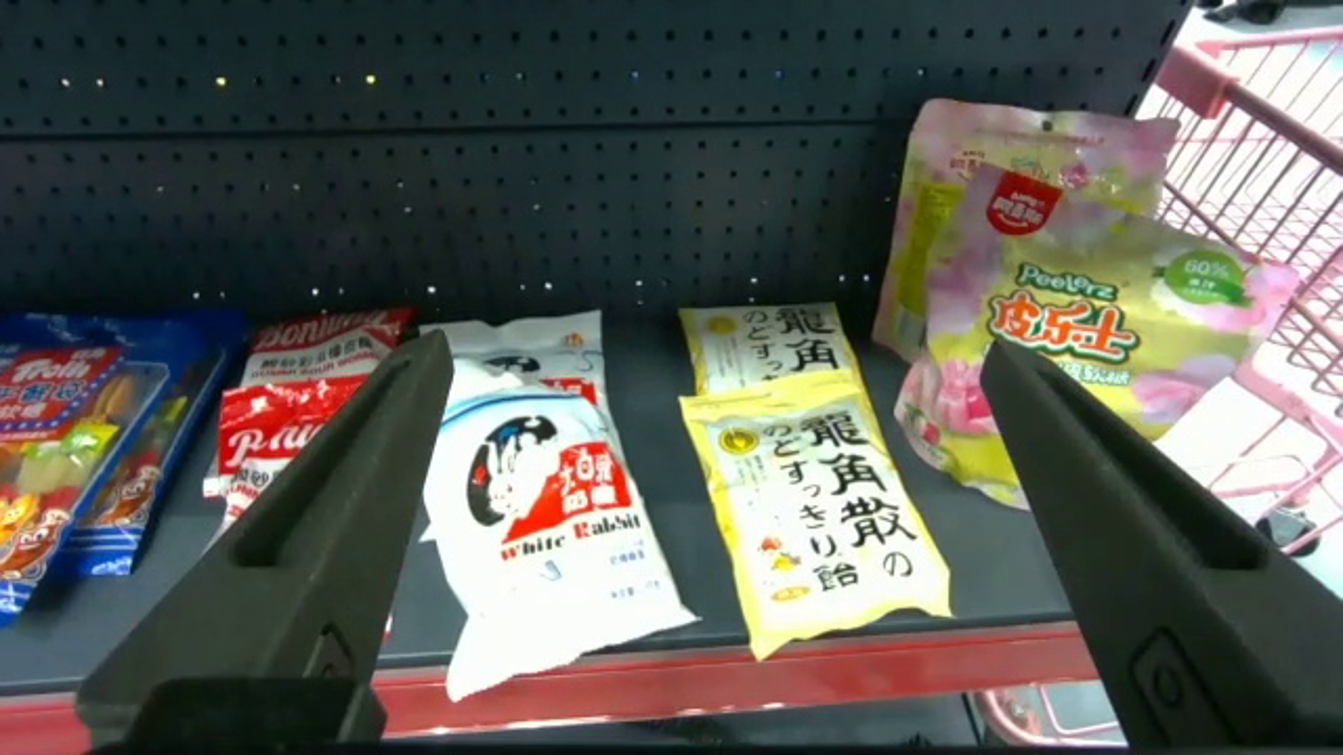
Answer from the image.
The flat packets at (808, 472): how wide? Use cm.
I'd put it at 10.8cm.

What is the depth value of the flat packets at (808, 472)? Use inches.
Close to 15.4in.

